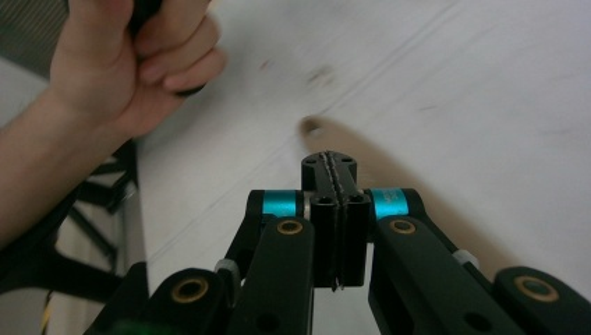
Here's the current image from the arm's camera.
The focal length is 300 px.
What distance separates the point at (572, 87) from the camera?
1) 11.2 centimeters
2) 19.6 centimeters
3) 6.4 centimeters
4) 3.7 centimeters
1
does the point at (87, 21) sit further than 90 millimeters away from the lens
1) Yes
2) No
1
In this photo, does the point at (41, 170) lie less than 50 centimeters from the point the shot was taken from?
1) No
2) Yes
2
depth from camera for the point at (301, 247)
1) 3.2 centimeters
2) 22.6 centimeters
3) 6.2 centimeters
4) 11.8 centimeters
3
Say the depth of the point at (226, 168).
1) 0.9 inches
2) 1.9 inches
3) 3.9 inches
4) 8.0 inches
4
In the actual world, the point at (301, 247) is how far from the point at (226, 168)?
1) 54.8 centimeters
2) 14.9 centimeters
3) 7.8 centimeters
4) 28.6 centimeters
2
